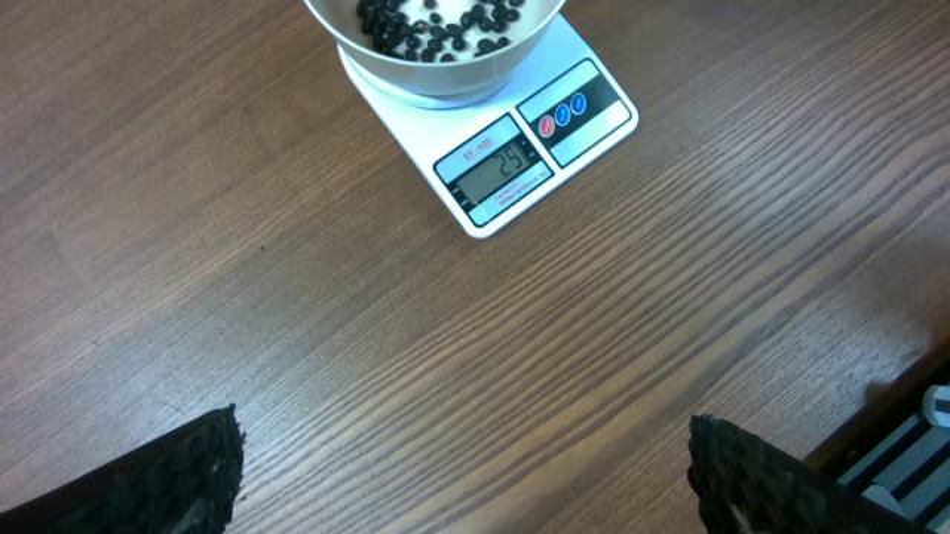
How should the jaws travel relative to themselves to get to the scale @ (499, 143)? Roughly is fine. Travel 2 centimeters to the right, 0 centimeters up and 27 centimeters forward.
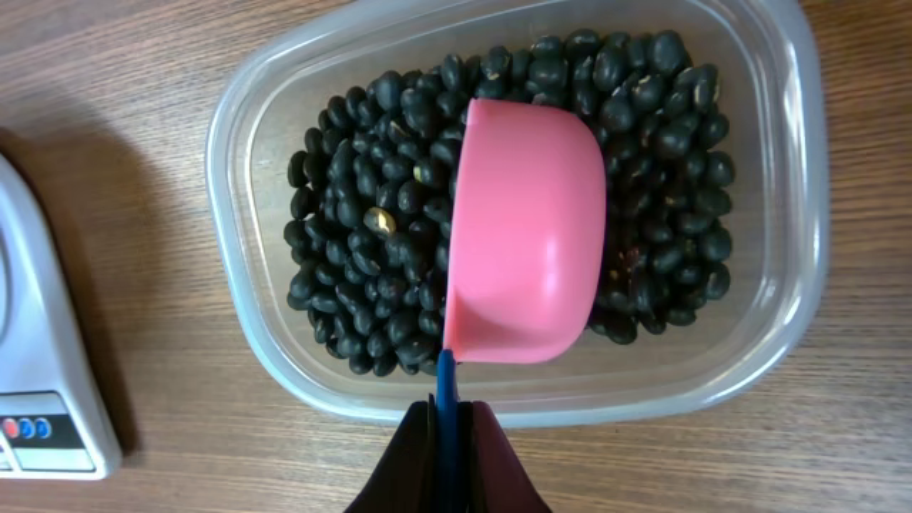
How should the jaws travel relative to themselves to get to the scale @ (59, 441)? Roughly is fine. Travel 23 centimeters to the left, 14 centimeters down and 12 centimeters forward.
